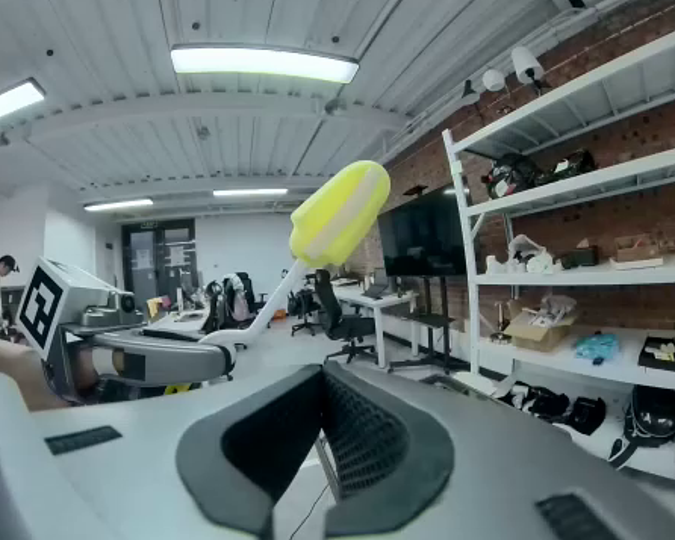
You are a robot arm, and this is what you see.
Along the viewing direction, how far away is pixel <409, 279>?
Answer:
I'd estimate 270.3 centimetres.
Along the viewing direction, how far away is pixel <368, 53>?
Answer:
I'd estimate 139.7 centimetres.
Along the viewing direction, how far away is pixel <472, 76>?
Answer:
I'd estimate 138.8 centimetres.
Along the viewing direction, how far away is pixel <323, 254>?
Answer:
I'd estimate 15.0 centimetres.
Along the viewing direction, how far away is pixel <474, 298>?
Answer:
I'd estimate 131.5 centimetres.
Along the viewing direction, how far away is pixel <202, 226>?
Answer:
I'd estimate 445.9 centimetres.
